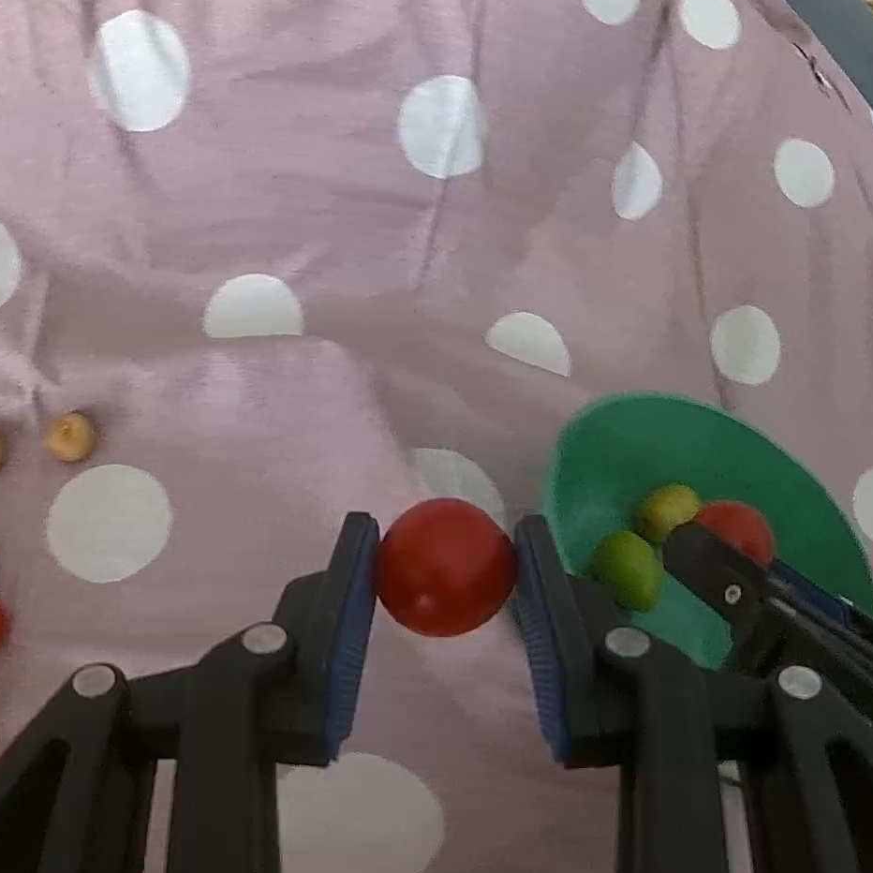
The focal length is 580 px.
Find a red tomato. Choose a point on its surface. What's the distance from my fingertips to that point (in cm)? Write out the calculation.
Where the fingertips would meet: pixel (451, 537), depth ≈ 13.1 cm
Red tomato: pixel (445, 565), depth ≈ 10.8 cm
Ahead = object depth - fingertip depth = 10.8 - 13.1 = -2.3 cm
Right of the fingertips ≈ -0.1 cm
Down from the fingertips ≈ 0.0 cm
Total distance = sqrt(ahead^2 + right^2 + down^2) = sqrt((-2.3)^2 + (-0.1)^2 + 0.0^2) = 2.3 cm
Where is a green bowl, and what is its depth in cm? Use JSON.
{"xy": [808, 488], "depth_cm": 29.7}
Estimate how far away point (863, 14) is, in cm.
59.4
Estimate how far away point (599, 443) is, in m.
0.304
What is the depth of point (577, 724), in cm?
6.7
